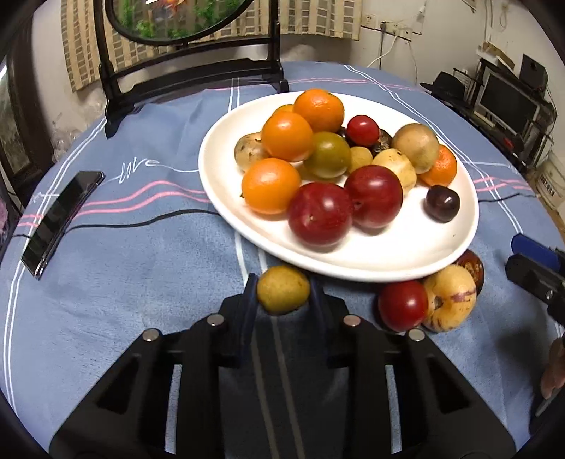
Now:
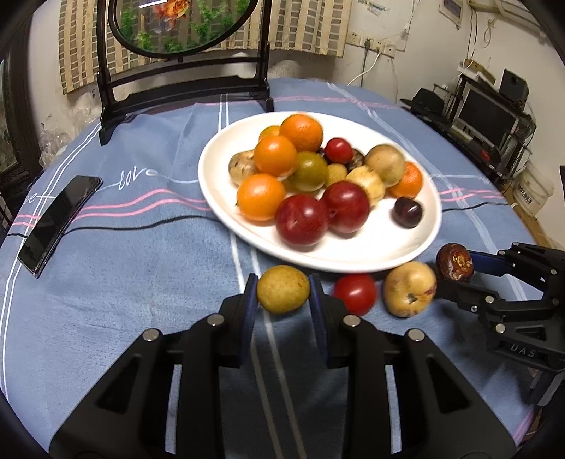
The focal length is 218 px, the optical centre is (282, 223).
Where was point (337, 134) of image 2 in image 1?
[359, 113]
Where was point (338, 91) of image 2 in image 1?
[356, 72]
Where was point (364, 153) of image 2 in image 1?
[391, 134]
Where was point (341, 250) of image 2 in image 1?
[368, 251]
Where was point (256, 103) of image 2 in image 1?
[269, 86]
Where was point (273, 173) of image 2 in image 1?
[285, 157]
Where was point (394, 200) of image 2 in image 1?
[426, 189]
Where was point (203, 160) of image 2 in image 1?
[205, 146]
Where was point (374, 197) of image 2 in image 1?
[405, 185]
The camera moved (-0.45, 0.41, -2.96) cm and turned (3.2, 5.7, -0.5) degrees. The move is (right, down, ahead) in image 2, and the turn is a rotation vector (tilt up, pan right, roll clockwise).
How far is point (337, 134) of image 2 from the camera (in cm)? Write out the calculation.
Match in image 1: (359, 113)
Lens distortion: too large to triangulate
Estimated depth: about 28.6 cm
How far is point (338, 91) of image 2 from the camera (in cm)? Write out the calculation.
Match in image 1: (356, 72)
Lens distortion: too large to triangulate
Estimated depth: about 48.9 cm
